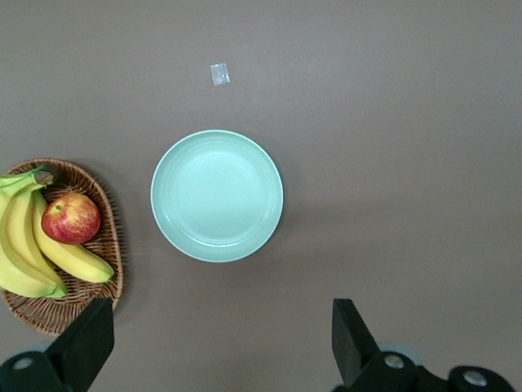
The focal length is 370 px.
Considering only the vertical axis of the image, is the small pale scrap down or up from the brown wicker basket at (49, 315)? up
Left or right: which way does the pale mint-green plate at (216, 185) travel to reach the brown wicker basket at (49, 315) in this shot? left
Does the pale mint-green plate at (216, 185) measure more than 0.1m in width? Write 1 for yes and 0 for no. 1
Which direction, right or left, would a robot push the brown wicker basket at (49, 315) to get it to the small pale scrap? right
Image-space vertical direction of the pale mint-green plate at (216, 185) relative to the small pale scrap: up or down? down
